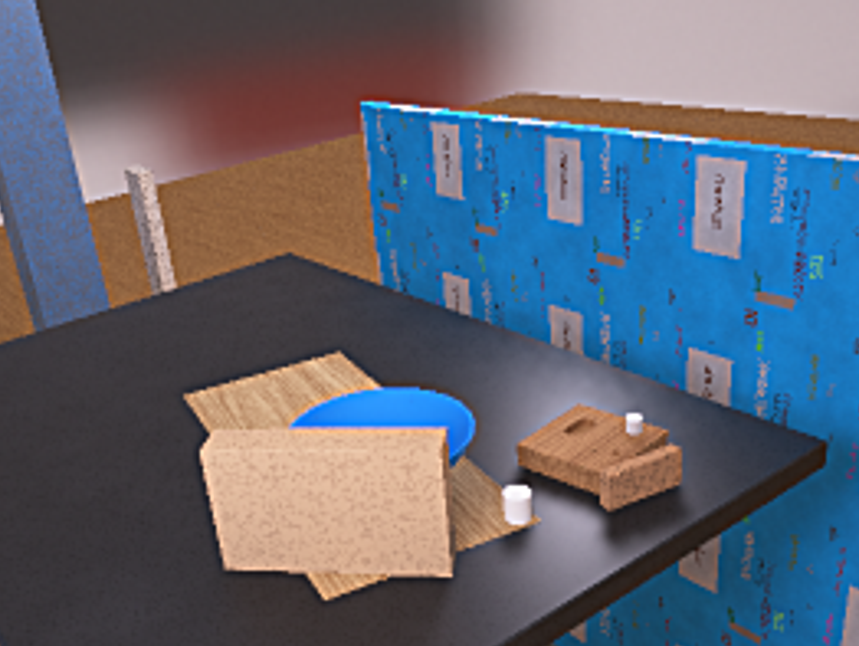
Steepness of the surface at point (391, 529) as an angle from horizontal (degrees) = 90
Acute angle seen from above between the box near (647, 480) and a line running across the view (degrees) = 28
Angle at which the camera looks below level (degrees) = 22
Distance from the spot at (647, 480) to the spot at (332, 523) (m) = 0.278
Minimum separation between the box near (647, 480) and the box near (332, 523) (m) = 0.137
